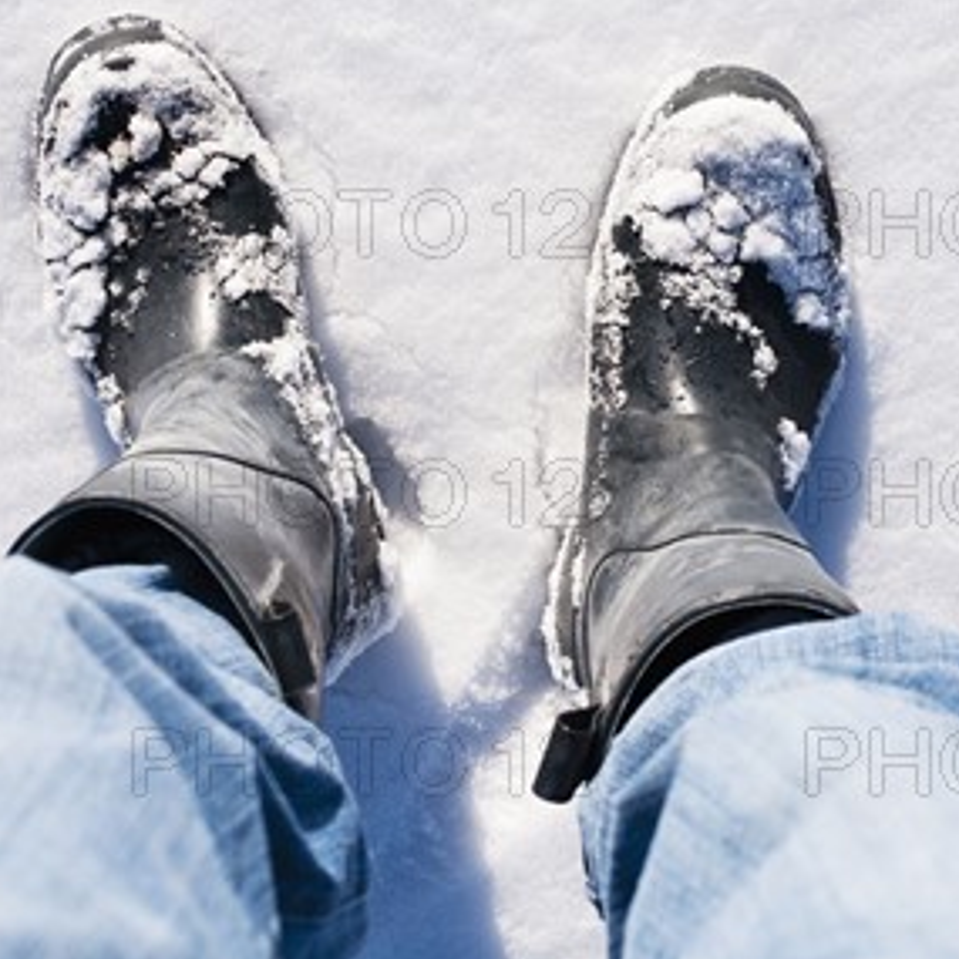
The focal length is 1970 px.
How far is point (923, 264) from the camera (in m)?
0.814
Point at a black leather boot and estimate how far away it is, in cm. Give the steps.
Pixel: (694, 405)
Edge pixels: (566, 795), (762, 75)
Size in the image = sqrt((762 - 566)^2 + (795 - 75)^2) = 746 px
Real size: about 30.0 cm
Distance from the camera = focal length * real size / size in the image = 1970 * 30.0 / 746 = 79.2 cm
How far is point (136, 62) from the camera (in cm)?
79.5
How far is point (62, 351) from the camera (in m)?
0.825
